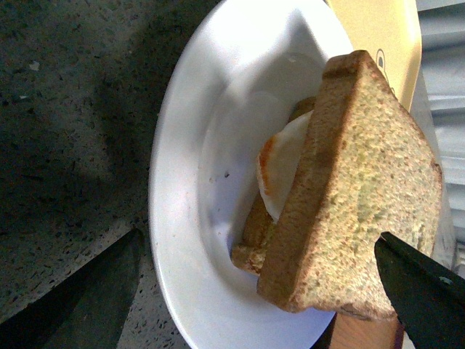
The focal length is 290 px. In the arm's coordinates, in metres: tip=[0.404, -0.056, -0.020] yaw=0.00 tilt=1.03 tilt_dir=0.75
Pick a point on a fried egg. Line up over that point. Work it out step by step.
Fried egg: pixel (280, 167)
Where the gripper would land: (203, 234)
Gap right in the image ≈ 0.038 m
Gap up in the image ≈ 0.032 m
Image right, in the arm's axes = (cos(yaw), sin(yaw)) = (cos(0.00), sin(0.00)) = (1.000, 0.000)
Image up, in the arm's axes = (-sin(yaw), cos(yaw)) = (0.000, 1.000)
Move = gap right × image right + gap up × image up = 0.038 × (1.000, 0.000) + 0.032 × (0.000, 1.000) = (0.038, 0.032) m
Target = tip + move = (0.404, -0.056) + (0.038, 0.032) = (0.442, -0.024) m
Distance to move = √(0.038² + 0.032²) = 0.050 m
Lined up before the move (within 0.02 m)? 0.050 ≥ 0.02, so no
